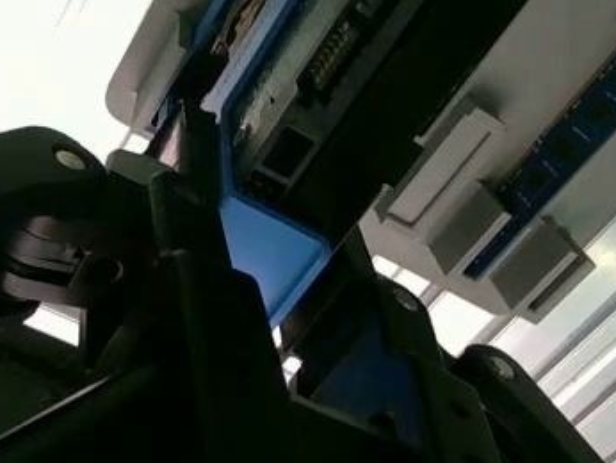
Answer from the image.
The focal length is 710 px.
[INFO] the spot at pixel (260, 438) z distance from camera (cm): 7.2
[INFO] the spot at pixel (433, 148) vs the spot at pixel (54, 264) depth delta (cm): 17.8
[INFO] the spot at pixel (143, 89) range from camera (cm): 25.4
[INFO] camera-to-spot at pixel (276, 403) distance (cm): 7.8
